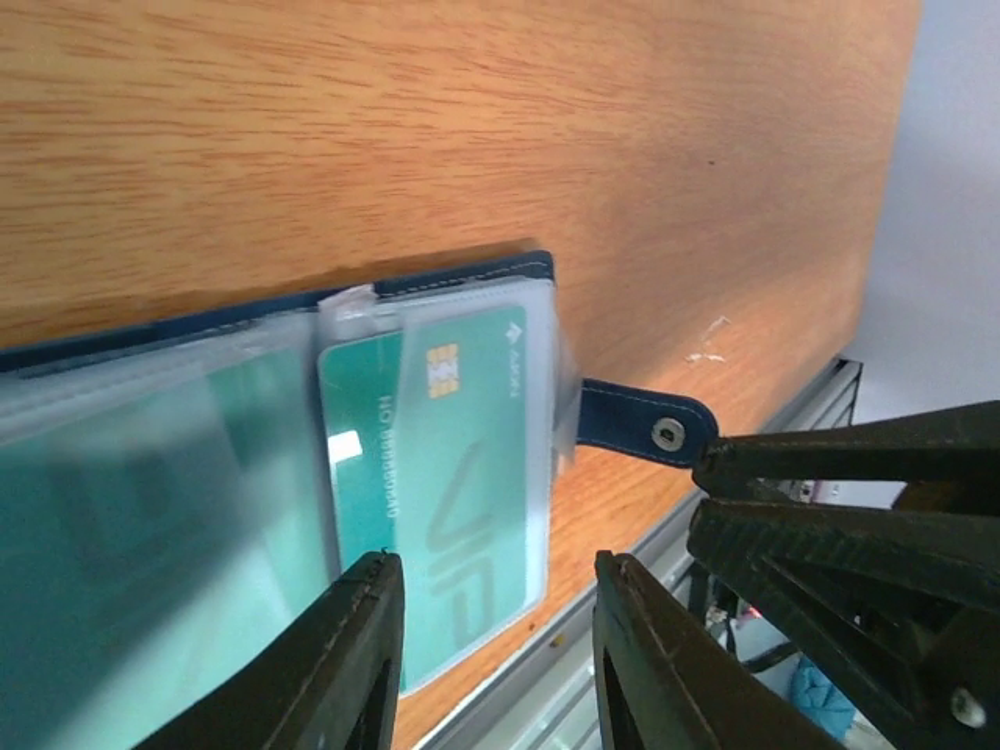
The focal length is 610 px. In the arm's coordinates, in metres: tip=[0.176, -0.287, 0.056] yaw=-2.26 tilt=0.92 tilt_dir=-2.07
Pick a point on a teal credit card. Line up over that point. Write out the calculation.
Teal credit card: at (422, 405)
Spot straight below the gripper: (343, 506)
Error right in the picture: about 0.021 m
Error up in the picture: about 0.015 m
Picture right, in the arm's axes = (cos(yaw), sin(yaw)) = (cos(-2.26), sin(-2.26)) = (-0.636, -0.772)
Picture up, in the arm's axes = (-sin(yaw), cos(yaw)) = (0.772, -0.636)
Move = error right * picture right + error up * picture up = 0.021 * (-0.636, -0.772) + 0.015 * (0.772, -0.636) = (-0.002, -0.026) m
Target = tip + move = (0.176, -0.287) + (-0.002, -0.026) = (0.174, -0.313) m
Distance to move = sqrt((-0.002)^2 + (-0.026)^2) = 0.026 m
Lined up to begin with (within 0.02 m)? 0.026 >= 0.02, so no
